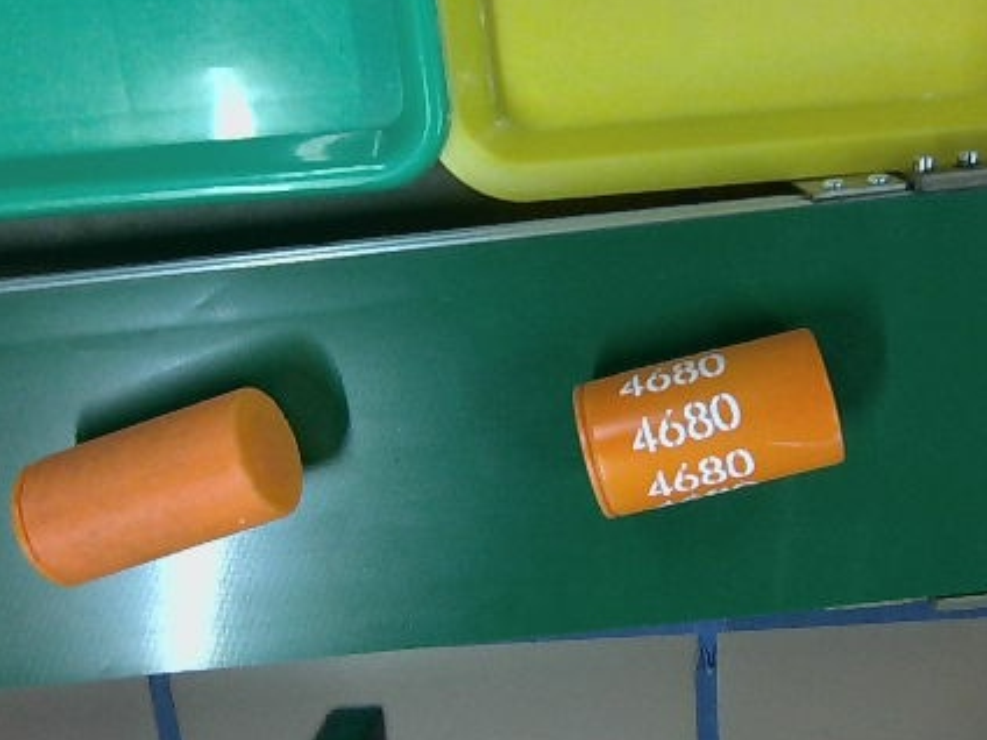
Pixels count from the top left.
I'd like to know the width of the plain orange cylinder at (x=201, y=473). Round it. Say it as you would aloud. Four centimetres.
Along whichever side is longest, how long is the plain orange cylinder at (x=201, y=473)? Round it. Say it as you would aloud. Nine centimetres.
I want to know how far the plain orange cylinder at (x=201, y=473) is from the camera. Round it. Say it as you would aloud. Thirty-five centimetres.
